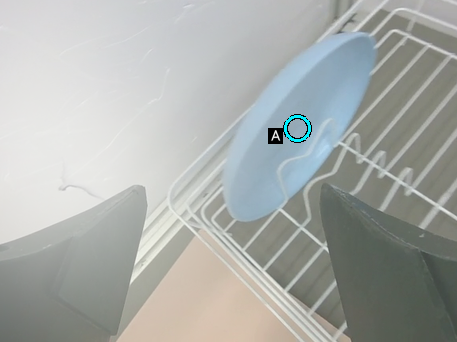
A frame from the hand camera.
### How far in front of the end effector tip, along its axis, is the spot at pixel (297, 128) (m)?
0.136

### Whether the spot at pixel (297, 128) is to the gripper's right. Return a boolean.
true

